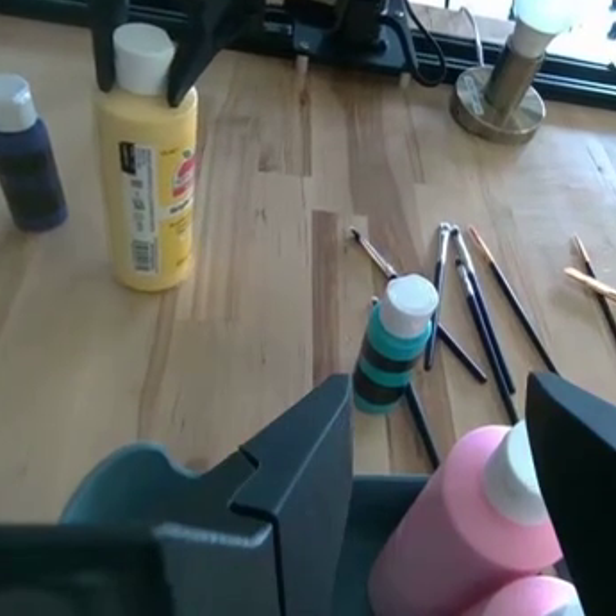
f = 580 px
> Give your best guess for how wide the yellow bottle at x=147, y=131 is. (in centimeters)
~4.7cm.
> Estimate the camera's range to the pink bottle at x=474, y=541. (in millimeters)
~180mm.
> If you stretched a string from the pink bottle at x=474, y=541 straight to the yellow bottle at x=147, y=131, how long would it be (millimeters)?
~239mm.
